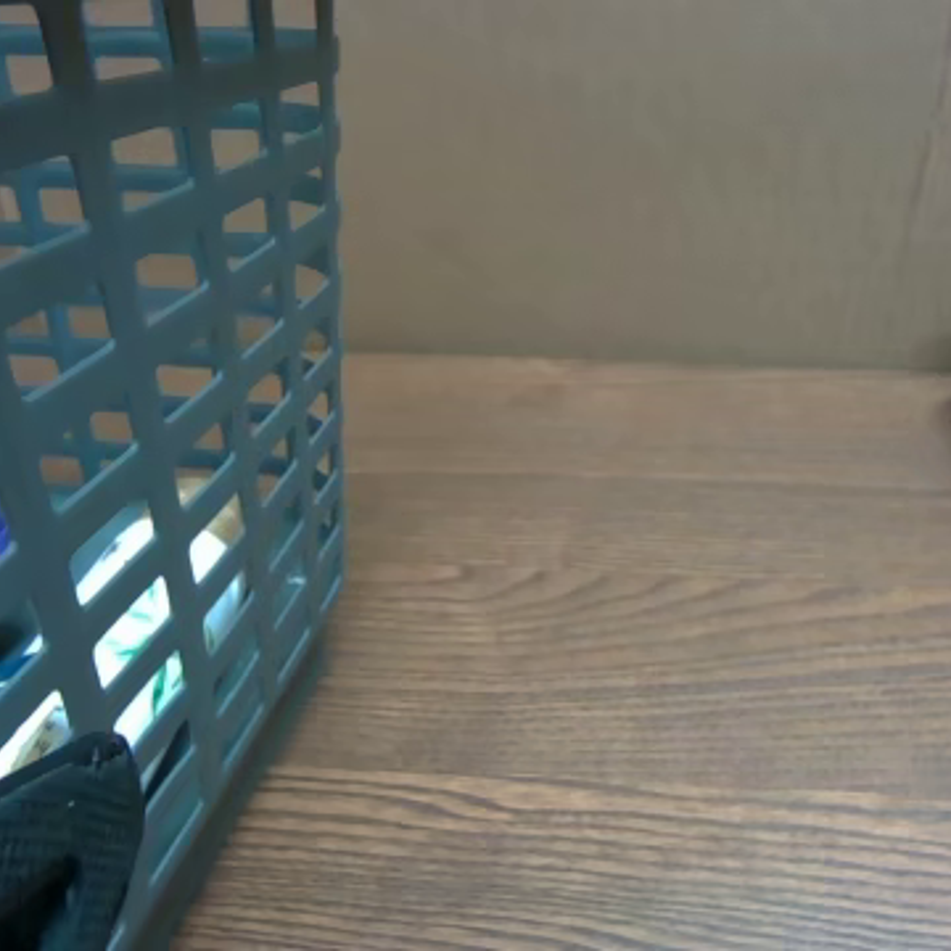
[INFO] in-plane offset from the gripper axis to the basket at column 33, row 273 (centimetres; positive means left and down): +8.6, -4.1
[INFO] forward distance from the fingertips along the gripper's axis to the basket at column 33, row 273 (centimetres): 6.6
